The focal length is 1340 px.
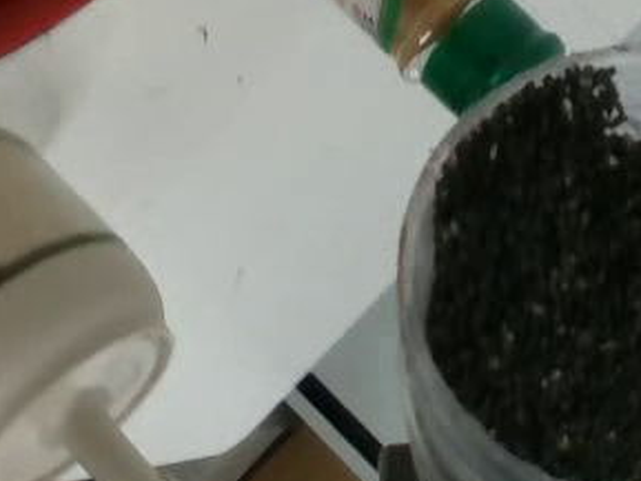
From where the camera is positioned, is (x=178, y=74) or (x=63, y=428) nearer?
(x=63, y=428)

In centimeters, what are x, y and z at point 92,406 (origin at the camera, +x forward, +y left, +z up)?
(35.2, 5.9, -4.3)

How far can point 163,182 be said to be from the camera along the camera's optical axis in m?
0.498

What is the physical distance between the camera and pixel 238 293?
2.176ft

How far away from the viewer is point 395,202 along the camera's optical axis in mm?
743

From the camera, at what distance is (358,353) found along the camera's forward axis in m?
1.119

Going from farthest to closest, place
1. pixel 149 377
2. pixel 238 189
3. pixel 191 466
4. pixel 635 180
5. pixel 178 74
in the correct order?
1. pixel 191 466
2. pixel 238 189
3. pixel 178 74
4. pixel 149 377
5. pixel 635 180

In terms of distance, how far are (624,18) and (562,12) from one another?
12.0 cm

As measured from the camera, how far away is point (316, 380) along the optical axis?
103.5 cm

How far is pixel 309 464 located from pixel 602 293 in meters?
1.266

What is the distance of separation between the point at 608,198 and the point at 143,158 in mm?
311

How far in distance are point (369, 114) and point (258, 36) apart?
5.80 inches

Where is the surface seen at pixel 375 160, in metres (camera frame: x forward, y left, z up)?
(0.661, -0.027, 0.039)

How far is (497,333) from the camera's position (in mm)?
176

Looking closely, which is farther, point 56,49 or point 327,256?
point 327,256

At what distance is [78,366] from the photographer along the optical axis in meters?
0.332

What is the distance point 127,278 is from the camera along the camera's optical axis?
34.9cm

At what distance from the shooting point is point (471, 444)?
150 millimetres

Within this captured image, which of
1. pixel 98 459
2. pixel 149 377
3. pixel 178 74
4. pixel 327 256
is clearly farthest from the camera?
pixel 327 256

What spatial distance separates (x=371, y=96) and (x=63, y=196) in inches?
10.04

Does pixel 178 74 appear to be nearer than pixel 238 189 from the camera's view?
Yes

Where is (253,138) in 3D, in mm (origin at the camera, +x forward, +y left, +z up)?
(531, 26, 40)
